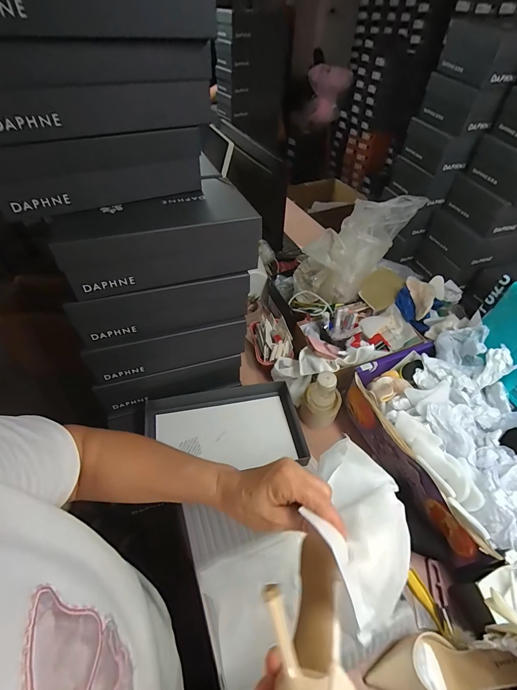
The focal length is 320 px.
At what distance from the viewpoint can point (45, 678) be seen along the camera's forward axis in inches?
8.19

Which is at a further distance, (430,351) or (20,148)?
(430,351)

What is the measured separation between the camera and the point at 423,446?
1.992 ft

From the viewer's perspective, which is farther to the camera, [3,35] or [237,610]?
[237,610]

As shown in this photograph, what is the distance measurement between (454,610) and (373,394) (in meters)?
0.385

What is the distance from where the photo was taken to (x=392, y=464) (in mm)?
678

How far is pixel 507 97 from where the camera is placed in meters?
0.770

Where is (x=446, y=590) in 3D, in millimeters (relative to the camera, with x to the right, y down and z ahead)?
(333, 435, 573)

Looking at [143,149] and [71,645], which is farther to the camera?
[143,149]

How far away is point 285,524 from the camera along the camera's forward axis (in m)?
0.301

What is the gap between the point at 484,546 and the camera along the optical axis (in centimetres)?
50.8

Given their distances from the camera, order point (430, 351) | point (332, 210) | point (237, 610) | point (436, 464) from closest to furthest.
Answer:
1. point (237, 610)
2. point (436, 464)
3. point (430, 351)
4. point (332, 210)

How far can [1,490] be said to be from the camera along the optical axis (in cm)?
23.5

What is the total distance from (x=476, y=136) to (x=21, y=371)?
1.820m

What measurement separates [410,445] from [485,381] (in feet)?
0.748

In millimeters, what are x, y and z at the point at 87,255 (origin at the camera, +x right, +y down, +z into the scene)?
(-239, -125, 454)

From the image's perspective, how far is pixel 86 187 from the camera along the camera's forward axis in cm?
50.2

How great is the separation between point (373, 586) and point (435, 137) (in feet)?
3.484

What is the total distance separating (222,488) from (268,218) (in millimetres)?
1014

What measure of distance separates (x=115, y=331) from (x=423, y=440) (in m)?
0.595

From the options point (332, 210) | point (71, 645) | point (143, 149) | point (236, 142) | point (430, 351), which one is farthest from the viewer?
point (332, 210)

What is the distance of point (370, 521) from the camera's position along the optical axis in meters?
0.325

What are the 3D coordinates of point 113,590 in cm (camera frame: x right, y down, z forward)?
(-13.7, 23.2, 30.6)
